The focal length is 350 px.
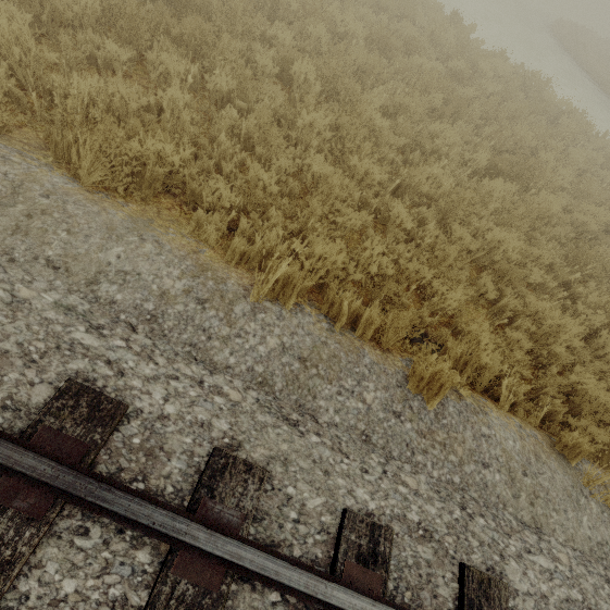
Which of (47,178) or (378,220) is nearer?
(47,178)

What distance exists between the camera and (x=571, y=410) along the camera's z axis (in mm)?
4740

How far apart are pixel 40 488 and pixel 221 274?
6.64ft

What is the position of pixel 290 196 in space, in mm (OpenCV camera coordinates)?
(-210, -1502, 4880)

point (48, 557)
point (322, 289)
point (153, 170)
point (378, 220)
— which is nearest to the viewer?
point (48, 557)

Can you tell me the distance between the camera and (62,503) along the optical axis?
1.74 meters

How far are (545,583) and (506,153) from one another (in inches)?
343

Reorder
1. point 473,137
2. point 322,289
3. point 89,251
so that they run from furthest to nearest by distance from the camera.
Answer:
point 473,137, point 322,289, point 89,251

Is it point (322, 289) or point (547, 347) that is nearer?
point (322, 289)

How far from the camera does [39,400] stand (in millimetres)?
1963

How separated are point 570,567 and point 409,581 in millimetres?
1722

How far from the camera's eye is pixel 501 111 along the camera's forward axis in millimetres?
9987

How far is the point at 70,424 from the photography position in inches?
75.5

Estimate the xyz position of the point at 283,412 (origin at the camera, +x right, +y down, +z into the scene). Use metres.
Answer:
(-0.17, 0.84, 2.66)

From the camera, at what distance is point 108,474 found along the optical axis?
1.92 metres

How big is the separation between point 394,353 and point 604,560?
2645mm

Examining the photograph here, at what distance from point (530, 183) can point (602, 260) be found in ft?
6.93

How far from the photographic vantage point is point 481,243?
5729 millimetres

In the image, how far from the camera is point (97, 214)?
115 inches

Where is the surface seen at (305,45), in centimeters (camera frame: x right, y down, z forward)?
(-2, -503, 692)

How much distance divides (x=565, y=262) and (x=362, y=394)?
610cm

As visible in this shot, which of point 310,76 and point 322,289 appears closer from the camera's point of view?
point 322,289
